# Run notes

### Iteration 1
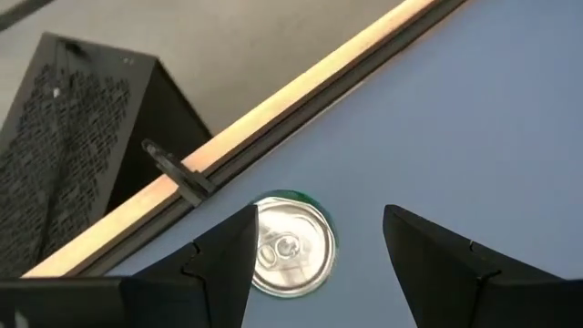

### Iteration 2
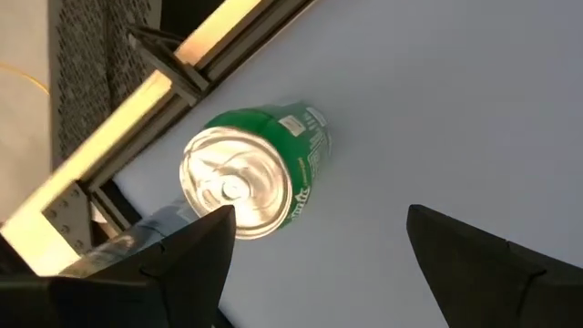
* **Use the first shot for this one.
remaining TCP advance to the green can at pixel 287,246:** 0.040 meters.
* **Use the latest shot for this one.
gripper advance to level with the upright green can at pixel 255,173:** 0.020 meters.
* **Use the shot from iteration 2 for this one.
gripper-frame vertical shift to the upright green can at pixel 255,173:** Up by 0.010 meters.
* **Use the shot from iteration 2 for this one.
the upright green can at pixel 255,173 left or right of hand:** Left.
